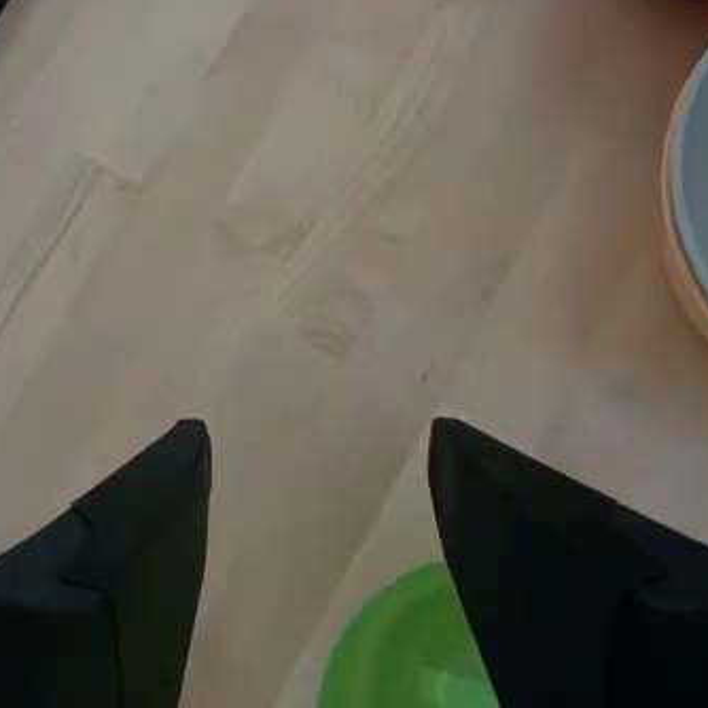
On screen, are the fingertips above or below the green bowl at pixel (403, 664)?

Above.

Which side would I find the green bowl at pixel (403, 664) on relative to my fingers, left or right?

Right.

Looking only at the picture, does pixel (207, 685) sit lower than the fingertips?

Yes.

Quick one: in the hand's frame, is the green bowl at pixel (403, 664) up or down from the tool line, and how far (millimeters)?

Down by 168 mm.

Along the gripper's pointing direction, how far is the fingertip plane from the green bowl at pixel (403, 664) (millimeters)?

Approximately 121 mm.

